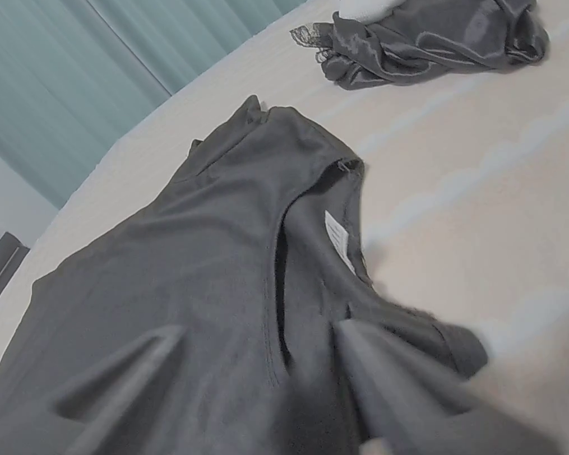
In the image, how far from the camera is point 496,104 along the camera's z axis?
159 millimetres

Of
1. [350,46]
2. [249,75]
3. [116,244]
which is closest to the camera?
[350,46]

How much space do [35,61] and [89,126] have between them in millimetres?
575

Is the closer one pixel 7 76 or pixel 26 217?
pixel 7 76

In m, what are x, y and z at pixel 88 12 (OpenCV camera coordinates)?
(-1.065, -1.142, 1.089)

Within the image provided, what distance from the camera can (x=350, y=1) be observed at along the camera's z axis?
263mm

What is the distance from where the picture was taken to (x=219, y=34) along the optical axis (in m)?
1.274

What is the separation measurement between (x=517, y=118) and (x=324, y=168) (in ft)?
0.430

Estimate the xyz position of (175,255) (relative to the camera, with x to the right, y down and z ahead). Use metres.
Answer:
(-0.102, 0.028, 0.263)

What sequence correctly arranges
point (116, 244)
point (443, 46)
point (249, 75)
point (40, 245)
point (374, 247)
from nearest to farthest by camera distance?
1. point (374, 247)
2. point (443, 46)
3. point (116, 244)
4. point (249, 75)
5. point (40, 245)

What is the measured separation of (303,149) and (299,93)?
5.81 inches

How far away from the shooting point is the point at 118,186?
59.9cm

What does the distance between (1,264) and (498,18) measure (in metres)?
2.755

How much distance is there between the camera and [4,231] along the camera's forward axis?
5.633 ft

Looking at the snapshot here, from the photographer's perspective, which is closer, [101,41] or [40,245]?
[40,245]

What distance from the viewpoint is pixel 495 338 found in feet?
0.325

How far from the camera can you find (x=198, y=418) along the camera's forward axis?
14.4 cm

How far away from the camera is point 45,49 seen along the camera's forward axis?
1.188 metres

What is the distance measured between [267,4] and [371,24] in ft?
4.233

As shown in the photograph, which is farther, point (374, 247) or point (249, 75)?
point (249, 75)

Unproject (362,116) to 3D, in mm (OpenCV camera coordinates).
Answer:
(70, -94, 238)

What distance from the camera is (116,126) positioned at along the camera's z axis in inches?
64.60

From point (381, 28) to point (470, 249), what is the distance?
228 mm
